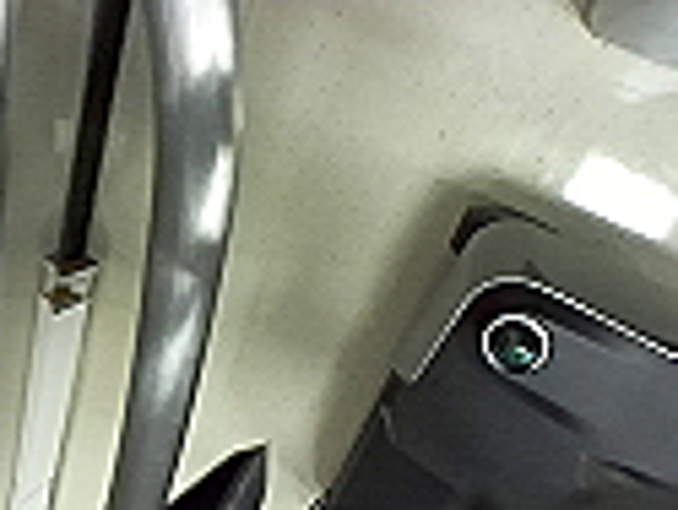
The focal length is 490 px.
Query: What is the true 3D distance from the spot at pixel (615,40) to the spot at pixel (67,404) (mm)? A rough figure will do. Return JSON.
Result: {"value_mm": 1205}
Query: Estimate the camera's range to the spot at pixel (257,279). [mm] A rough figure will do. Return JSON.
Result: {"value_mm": 850}
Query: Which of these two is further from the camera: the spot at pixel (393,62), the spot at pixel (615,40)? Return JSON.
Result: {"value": "spot at pixel (393,62)"}
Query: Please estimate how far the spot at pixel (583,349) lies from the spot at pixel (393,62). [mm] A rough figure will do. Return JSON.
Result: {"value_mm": 469}
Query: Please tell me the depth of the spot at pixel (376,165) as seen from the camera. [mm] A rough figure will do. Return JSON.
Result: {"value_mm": 733}
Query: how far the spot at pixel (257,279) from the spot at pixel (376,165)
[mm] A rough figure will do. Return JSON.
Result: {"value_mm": 289}
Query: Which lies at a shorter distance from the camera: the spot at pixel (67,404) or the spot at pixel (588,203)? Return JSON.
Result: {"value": "spot at pixel (588,203)"}
